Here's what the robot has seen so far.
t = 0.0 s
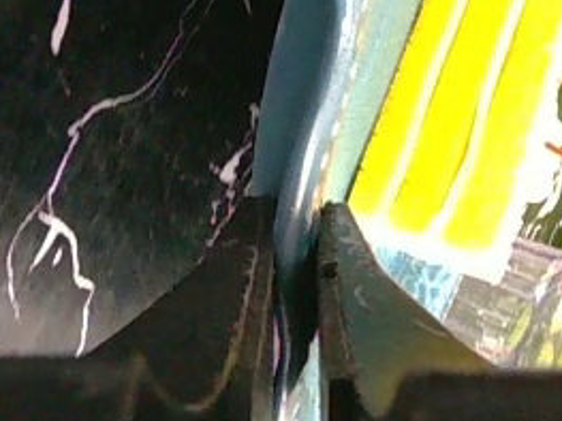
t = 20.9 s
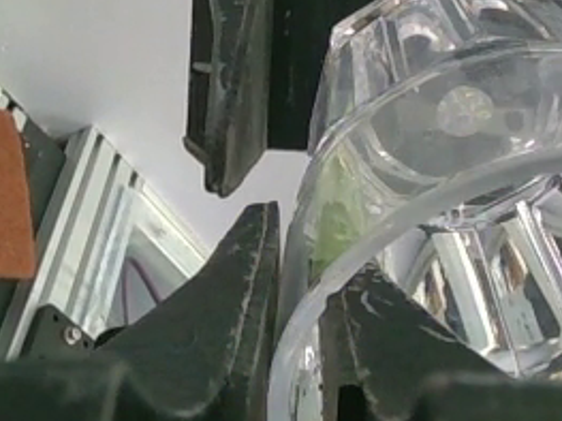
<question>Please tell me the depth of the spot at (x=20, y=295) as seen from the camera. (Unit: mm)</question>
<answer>712 millimetres</answer>
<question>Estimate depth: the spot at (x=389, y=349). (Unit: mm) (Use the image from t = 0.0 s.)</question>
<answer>84 millimetres</answer>
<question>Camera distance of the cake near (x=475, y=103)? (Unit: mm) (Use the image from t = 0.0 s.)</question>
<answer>183 millimetres</answer>
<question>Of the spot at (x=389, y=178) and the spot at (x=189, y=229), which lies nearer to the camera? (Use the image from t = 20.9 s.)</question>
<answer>the spot at (x=389, y=178)</answer>
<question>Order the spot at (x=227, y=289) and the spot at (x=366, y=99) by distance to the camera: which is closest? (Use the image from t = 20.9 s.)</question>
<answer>the spot at (x=227, y=289)</answer>
